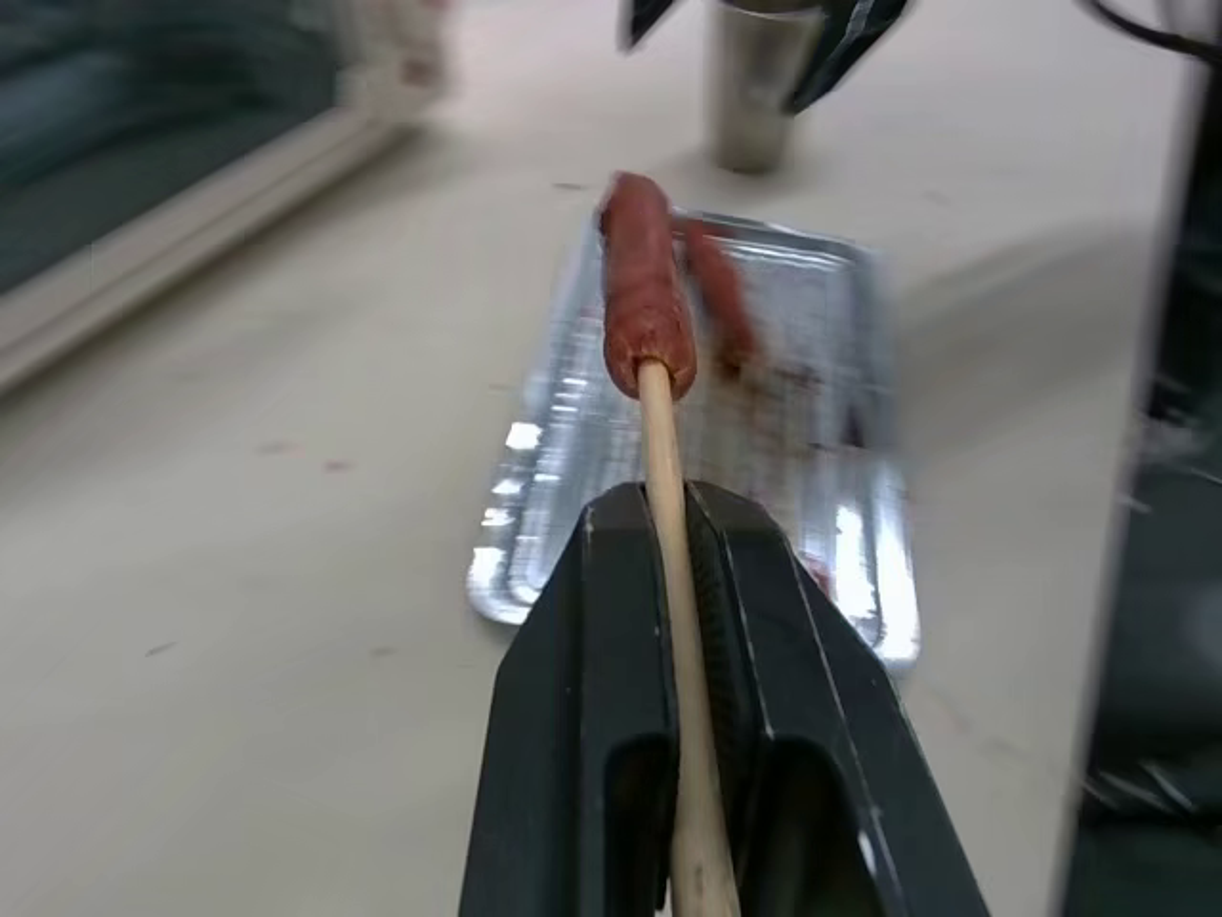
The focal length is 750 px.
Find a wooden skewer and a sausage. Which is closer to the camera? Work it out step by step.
Wooden skewer: pixel (701, 887), depth ~ 6.2 cm
Sausage: pixel (646, 310), depth ~ 13.2 cm
Compare the depths: 6.2 < 13.2
Closer to the camera: wooden skewer
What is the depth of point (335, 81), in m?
0.348
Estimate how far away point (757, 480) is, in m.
0.272
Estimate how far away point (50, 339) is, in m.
0.277
